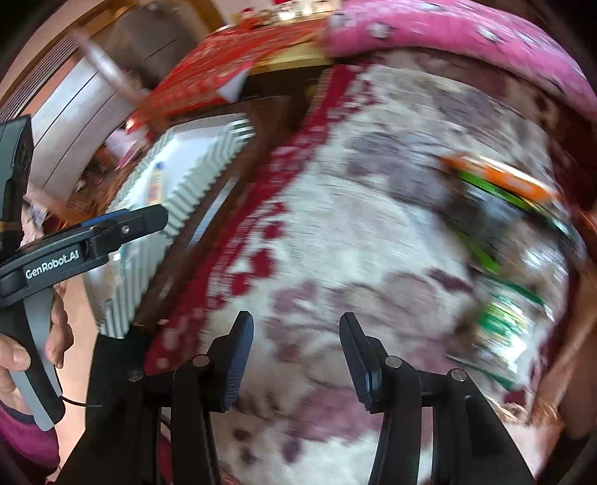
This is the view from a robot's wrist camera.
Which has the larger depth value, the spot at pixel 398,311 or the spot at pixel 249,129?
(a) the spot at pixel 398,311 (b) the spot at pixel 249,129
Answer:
b
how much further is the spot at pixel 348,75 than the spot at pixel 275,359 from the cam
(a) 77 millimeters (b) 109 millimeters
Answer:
b
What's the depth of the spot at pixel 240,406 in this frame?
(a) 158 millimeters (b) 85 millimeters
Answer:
a
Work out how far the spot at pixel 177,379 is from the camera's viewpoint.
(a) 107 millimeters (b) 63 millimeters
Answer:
b
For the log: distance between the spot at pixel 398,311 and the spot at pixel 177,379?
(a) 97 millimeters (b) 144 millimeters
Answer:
b
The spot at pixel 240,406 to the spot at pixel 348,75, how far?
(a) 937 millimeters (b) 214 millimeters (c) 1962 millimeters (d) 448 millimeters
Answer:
d
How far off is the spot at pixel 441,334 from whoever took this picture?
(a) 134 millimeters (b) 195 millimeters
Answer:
a
